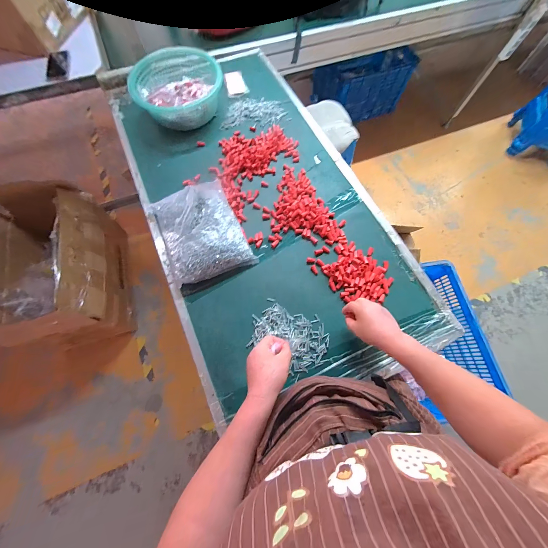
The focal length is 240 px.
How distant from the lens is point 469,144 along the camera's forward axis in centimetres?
175.1

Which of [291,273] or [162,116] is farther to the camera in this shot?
[162,116]

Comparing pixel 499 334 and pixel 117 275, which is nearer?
pixel 117 275

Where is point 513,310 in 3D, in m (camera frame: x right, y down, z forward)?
(1.380, 0.211, 1.389)

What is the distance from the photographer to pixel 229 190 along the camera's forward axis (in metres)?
0.70

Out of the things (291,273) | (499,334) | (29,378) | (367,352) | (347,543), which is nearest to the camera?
(347,543)

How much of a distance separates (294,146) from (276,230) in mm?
309

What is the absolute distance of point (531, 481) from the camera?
0.758ft

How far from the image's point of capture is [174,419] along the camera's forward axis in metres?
1.19

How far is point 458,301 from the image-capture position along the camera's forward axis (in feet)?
3.54

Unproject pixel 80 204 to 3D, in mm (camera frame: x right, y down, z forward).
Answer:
(-859, -306, 1067)

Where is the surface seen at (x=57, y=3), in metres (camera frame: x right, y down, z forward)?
(-0.795, -0.992, 0.883)

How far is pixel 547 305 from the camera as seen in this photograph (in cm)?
143.9

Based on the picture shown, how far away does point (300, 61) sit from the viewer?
1.36 metres

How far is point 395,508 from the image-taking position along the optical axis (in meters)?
0.17

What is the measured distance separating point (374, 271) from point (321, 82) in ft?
5.79

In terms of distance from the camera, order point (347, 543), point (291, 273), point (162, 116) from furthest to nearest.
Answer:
point (162, 116), point (291, 273), point (347, 543)

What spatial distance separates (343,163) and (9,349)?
150.2cm

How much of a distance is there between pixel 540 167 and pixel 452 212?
37.49 inches

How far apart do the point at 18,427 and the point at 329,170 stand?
166.0 cm

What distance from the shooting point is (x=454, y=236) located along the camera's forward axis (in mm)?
1576

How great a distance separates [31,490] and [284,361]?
5.026 ft

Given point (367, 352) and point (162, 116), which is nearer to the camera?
point (367, 352)
